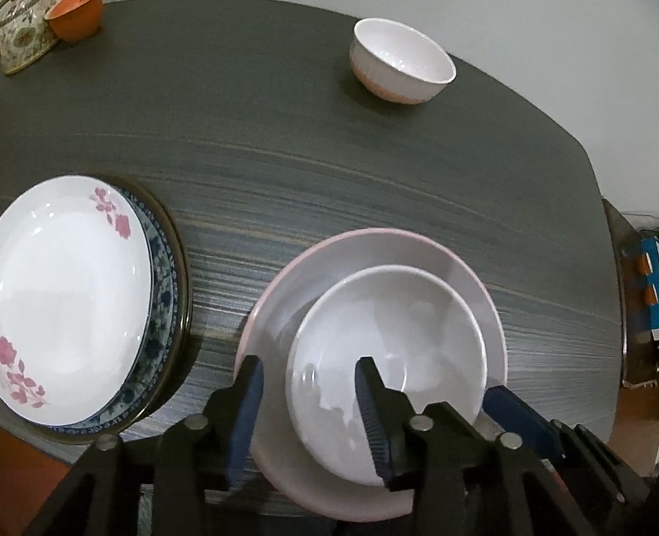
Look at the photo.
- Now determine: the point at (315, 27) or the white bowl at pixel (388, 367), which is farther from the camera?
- The point at (315, 27)
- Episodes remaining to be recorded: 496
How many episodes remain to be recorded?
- 496 episodes.
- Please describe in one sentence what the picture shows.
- The picture shows bowls and stacked plates on a dark, streaked tabletop, with black gripper fingers visible along the lower edge.
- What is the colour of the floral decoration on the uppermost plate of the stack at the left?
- The floral decoration is pink.
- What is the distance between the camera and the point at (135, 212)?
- 15.5 centimeters
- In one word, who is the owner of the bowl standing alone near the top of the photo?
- Unknown.
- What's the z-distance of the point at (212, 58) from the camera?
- 24.1 centimeters
